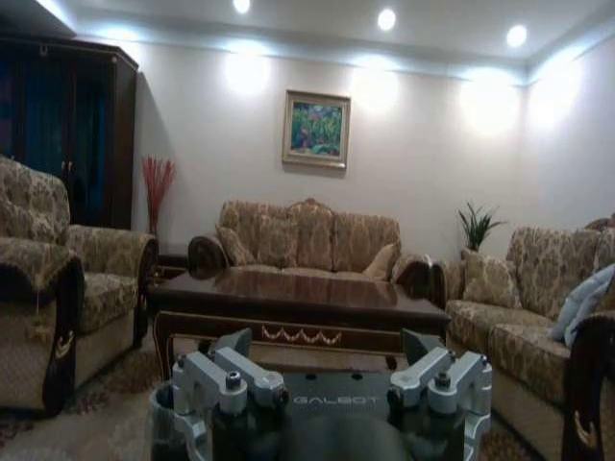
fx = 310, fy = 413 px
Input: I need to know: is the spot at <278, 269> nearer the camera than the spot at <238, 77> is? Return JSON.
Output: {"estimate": true}
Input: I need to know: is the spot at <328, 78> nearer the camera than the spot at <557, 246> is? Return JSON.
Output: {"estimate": false}
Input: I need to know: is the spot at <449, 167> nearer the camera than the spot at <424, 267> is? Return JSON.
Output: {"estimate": false}
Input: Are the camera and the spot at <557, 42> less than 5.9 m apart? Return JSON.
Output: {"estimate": true}
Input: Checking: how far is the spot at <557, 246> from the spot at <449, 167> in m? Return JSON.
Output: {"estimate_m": 1.69}
